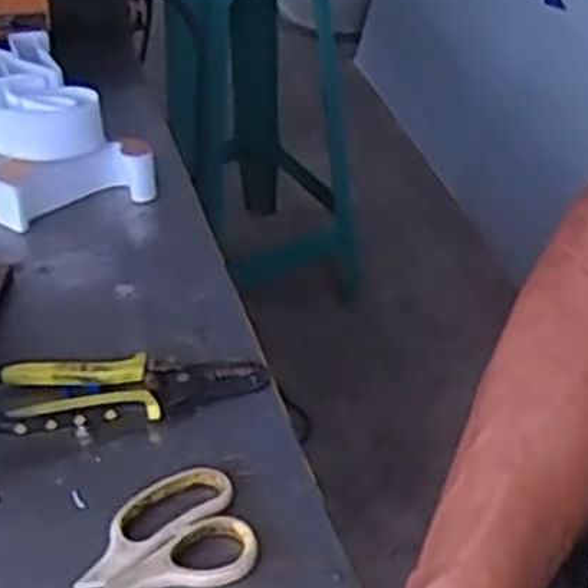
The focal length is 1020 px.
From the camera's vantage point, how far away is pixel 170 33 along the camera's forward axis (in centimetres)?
116.8

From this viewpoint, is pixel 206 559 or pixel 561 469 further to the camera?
pixel 206 559

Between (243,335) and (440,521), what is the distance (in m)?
0.32

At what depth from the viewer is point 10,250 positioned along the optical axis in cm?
78.0

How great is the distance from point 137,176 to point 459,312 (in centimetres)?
115.4

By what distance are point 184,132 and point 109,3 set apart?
343 mm

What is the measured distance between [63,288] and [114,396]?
13.7cm

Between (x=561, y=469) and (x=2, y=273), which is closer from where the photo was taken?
(x=561, y=469)

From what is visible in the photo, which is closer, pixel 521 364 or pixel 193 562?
pixel 521 364

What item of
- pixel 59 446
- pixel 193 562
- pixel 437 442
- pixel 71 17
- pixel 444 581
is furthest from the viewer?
pixel 437 442

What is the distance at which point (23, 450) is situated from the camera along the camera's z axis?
2.053 feet

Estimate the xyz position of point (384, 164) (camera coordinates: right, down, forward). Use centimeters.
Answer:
(17.5, -24.9, 195.4)

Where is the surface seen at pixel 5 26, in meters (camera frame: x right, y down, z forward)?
(-0.270, -0.250, 0.974)

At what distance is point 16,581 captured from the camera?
21.50 inches

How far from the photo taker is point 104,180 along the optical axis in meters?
0.81

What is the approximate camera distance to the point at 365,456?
162.7 centimetres

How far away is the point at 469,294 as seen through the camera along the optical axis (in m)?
1.91

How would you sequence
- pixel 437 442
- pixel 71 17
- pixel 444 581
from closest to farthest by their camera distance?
pixel 444 581 → pixel 71 17 → pixel 437 442

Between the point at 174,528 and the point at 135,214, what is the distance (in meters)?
0.33

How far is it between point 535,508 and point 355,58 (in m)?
2.37

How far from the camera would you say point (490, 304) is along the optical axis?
75.32 inches

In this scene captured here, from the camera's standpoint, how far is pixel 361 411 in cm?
168.2

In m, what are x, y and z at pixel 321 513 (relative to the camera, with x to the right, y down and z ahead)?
(0.016, 0.128, 0.590)
